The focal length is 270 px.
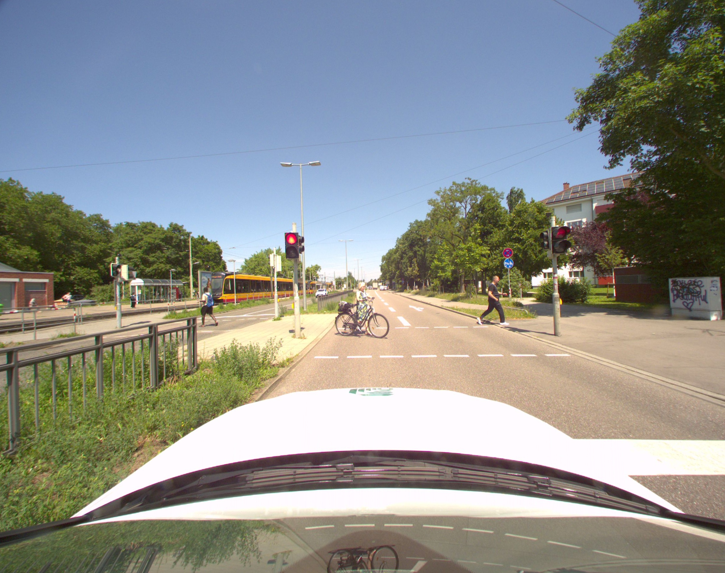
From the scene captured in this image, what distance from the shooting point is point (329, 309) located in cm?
1562

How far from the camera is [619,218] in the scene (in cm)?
1266

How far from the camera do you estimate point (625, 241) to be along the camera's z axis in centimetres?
1298

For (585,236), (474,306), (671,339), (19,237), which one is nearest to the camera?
(671,339)

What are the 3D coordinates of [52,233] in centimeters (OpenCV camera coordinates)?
(-5534, -887, 4766)

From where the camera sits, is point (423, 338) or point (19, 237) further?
point (19, 237)

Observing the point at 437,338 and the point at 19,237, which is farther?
the point at 19,237

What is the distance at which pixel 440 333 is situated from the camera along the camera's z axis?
857 centimetres

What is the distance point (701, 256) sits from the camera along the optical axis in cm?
987

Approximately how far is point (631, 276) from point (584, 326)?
14.5 m

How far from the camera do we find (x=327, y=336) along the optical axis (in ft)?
27.1

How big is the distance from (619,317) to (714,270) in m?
3.49

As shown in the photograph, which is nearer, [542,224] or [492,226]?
[542,224]

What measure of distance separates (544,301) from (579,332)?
11.6 m

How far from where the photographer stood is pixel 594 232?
90.2ft

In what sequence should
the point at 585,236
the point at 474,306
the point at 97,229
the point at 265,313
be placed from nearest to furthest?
1. the point at 474,306
2. the point at 265,313
3. the point at 585,236
4. the point at 97,229

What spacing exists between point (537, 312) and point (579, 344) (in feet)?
21.4

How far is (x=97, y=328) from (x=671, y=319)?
902 inches

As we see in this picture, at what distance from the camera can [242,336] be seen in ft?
26.8

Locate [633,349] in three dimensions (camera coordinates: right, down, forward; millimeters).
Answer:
(5709, 1366, 5830)

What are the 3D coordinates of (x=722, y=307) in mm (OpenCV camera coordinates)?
(13296, 841, 10175)

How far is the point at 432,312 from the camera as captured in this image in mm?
15217

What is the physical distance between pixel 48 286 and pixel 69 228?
5038 centimetres
